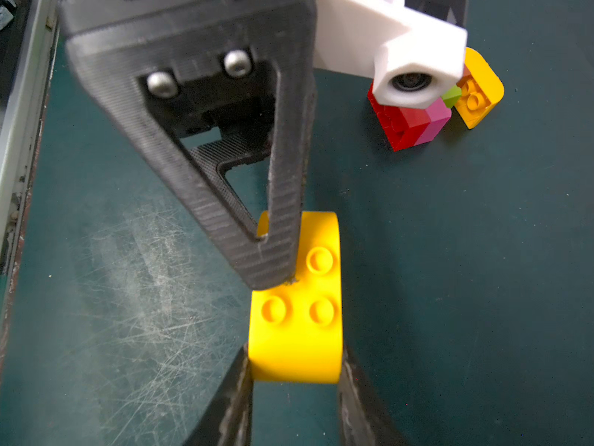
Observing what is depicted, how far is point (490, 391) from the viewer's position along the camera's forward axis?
17.9 cm

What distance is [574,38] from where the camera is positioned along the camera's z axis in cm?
30.7

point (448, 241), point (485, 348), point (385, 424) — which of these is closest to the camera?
point (385, 424)

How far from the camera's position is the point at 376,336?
184 mm

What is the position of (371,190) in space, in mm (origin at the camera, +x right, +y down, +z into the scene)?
(65, -27, 222)

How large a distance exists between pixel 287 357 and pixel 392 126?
0.21 m

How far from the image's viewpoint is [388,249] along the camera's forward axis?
206 millimetres

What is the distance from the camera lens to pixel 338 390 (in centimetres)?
9.1

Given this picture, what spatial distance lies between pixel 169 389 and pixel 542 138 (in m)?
0.38

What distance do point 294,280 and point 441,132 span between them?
0.770 feet

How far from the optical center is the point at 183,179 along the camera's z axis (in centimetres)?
7.1

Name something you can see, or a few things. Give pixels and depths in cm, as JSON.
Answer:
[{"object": "yellow brick", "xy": [297, 329], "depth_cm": 8.7}]

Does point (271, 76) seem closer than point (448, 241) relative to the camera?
Yes

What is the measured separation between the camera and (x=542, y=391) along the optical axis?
181mm

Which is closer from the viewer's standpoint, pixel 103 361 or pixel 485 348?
pixel 103 361

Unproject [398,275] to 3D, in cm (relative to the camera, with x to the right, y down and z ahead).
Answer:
(8.0, 3.8, 20.0)

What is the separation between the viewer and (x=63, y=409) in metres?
0.16

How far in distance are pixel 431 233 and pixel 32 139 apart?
0.36 m
